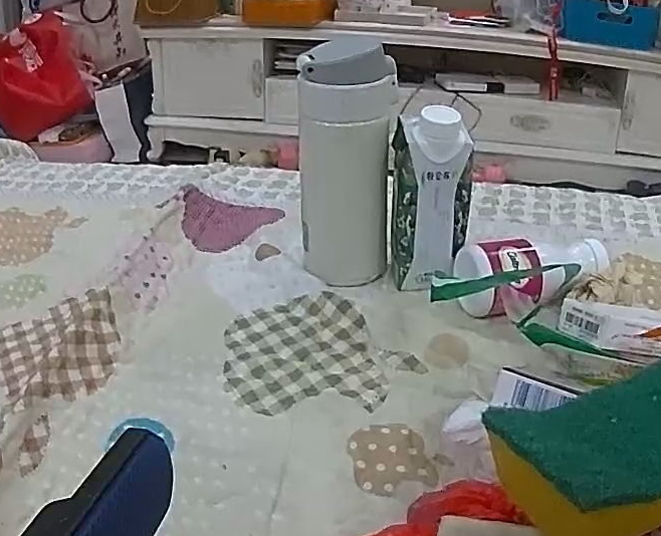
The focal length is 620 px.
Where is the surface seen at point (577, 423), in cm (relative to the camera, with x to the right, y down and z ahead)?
(8.9, 5.7, 20.8)

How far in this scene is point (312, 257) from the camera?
0.459 metres

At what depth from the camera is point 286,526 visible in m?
0.275

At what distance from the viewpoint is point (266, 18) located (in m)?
1.723

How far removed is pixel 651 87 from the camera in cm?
158.3

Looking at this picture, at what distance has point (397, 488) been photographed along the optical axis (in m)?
0.293

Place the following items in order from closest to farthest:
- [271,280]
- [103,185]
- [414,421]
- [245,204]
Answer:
1. [414,421]
2. [271,280]
3. [245,204]
4. [103,185]

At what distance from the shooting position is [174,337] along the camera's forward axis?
0.404 metres

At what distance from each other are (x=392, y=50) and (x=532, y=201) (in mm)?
1435

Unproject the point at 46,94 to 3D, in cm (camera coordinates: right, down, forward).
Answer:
(-99.3, -58.2, 191.6)

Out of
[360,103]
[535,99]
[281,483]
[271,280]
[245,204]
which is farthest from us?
[535,99]

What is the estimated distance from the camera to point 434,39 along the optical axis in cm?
169.6

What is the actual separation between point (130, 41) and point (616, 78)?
1.668m

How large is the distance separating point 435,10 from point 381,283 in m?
1.619

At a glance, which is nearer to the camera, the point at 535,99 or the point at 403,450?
the point at 403,450

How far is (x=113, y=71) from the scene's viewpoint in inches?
81.20

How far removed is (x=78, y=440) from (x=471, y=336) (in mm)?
252

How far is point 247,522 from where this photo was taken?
10.93 inches

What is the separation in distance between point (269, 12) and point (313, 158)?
146.6 cm

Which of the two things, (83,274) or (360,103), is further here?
(83,274)

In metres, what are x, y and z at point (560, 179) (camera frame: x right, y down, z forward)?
(0.694, -0.275, 1.783)

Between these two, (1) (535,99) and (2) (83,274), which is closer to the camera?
(2) (83,274)

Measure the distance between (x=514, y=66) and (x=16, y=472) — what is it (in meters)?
1.805
